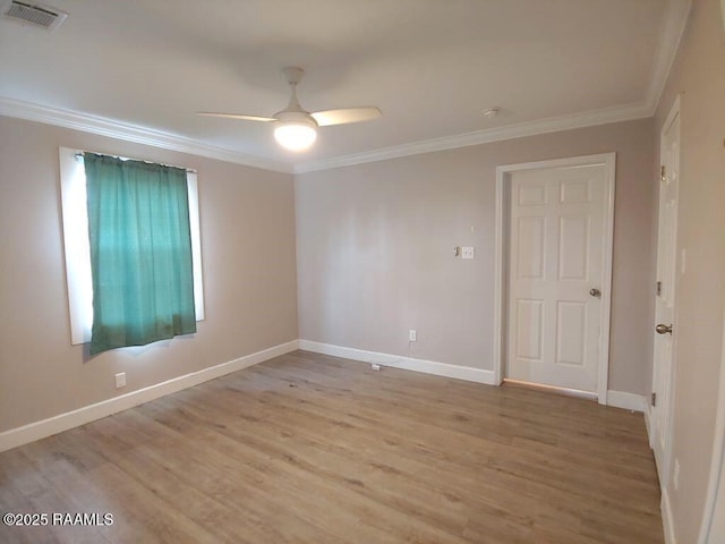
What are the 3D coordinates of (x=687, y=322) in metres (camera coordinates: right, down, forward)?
(1.38, 0.21, 1.58)

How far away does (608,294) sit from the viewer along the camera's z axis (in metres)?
3.15

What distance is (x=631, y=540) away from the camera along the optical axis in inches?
70.5

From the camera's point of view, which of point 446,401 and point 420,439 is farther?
point 446,401

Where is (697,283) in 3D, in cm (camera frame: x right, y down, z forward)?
(128, 5, 142)

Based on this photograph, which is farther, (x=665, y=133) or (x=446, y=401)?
(x=446, y=401)

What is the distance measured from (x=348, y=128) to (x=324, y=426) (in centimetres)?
257

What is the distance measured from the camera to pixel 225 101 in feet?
8.89

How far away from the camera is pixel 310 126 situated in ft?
7.20

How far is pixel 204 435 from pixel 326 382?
1.34 m

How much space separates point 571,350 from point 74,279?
14.3 feet

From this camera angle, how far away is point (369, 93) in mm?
2604

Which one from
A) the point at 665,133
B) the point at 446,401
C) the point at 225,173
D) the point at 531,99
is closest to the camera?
the point at 665,133

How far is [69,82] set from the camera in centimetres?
236

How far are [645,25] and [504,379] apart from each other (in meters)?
3.07

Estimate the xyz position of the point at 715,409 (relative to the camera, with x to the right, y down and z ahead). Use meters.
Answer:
(1.07, 0.42, 1.13)

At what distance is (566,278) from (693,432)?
2.23m

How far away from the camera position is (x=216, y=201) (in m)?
4.04

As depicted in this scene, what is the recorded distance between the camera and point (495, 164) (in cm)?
358

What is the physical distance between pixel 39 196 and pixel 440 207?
3.44 meters

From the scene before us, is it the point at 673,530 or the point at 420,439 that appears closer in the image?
the point at 673,530

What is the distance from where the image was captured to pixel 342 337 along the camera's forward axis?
4.74 m

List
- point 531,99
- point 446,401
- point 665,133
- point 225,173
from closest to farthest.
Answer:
point 665,133
point 531,99
point 446,401
point 225,173
